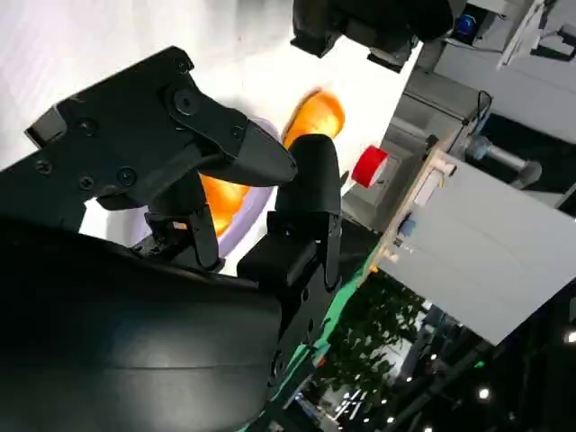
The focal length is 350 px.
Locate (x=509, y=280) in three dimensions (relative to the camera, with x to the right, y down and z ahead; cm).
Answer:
(128.4, 35.5, 202.9)

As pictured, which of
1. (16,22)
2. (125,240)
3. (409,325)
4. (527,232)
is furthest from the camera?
(409,325)

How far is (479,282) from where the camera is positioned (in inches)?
83.32

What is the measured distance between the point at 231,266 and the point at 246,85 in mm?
306

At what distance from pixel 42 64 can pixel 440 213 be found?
2201mm

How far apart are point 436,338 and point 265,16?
4.274 meters

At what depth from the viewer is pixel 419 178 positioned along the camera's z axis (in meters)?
1.926

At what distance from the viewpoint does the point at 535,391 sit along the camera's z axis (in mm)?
2941

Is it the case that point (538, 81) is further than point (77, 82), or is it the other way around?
point (538, 81)

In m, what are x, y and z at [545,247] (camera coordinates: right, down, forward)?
(1.398, 0.152, 1.898)

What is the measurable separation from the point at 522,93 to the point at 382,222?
56.63 inches

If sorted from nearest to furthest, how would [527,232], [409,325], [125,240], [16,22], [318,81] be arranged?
[16,22]
[125,240]
[318,81]
[527,232]
[409,325]

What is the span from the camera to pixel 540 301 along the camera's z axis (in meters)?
1.981

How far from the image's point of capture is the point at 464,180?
201.2 centimetres

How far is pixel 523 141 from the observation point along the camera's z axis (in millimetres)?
2613

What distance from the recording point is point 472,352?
3774 mm

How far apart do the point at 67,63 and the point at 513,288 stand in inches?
93.78

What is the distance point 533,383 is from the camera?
296.0cm

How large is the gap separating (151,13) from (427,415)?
15.692ft

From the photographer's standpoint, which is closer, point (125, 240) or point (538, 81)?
point (125, 240)

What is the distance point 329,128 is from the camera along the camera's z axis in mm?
436

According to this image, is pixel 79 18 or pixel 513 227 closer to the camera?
pixel 79 18

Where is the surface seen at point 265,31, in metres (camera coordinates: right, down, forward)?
(-0.020, -0.160, 0.300)
